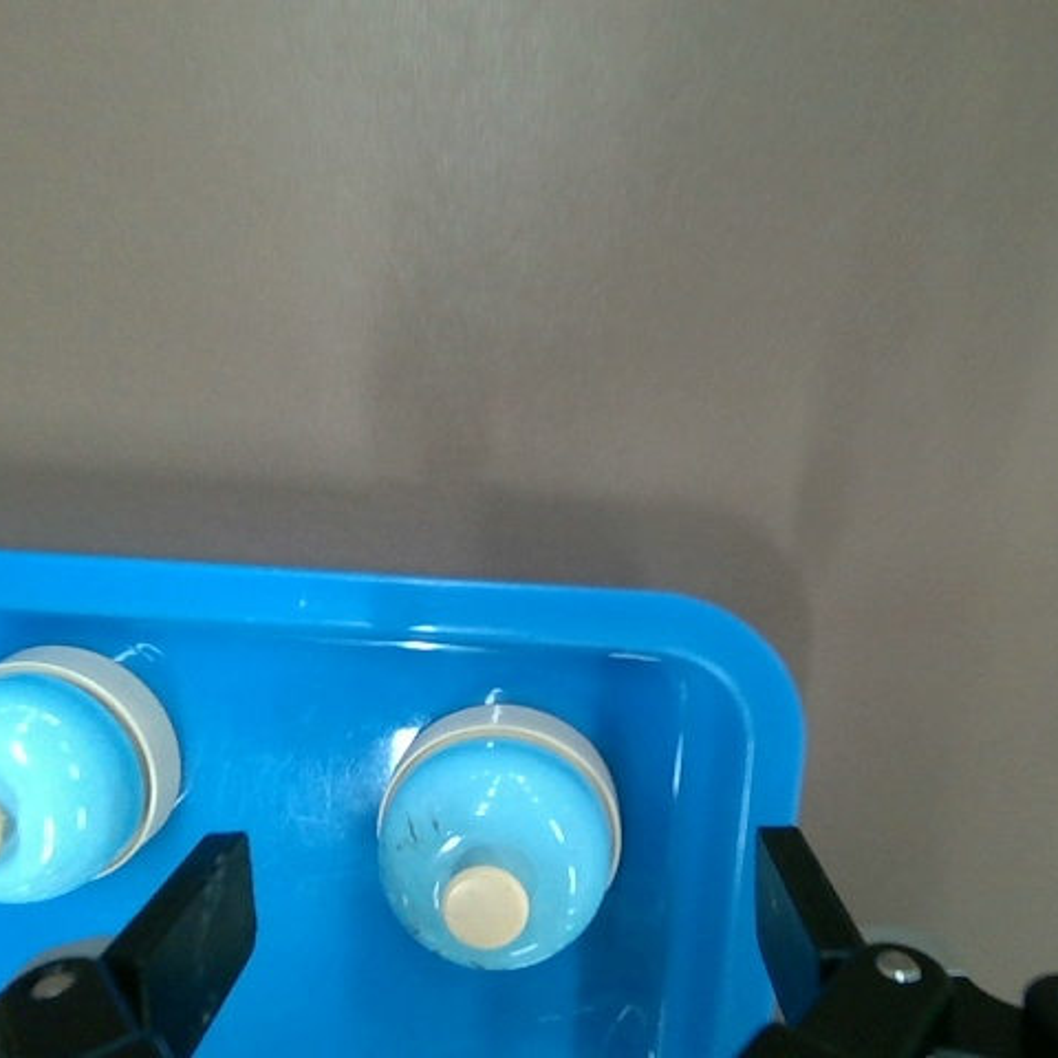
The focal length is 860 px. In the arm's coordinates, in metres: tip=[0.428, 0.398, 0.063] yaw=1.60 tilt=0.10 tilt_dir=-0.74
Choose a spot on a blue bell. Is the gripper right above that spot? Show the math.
Blue bell: pixel (494, 838)
Where the gripper would land: (523, 759)
Error right in the image ≈ -0.005 m
Error up in the image ≈ -0.014 m
Image right, in the arm's axes = (cos(yaw), sin(yaw)) = (cos(1.60), sin(1.60)) = (-0.029, 1.000)
Image up, in the arm's axes = (-sin(yaw), cos(yaw)) = (-1.000, -0.029)
Move = error right × image right + error up × image up = -0.005 × (-0.029, 1.000) + (-0.014) × (-1.000, -0.029) = (0.014, -0.005) m
Goal = tip + move = (0.428, 0.398) + (0.014, -0.005) = (0.442, 0.393) m
Length of the move = √(0.014² + (-0.005)²) = 0.015 m
Lined up (within 0.02 m)? 0.015 < 0.02, so yes
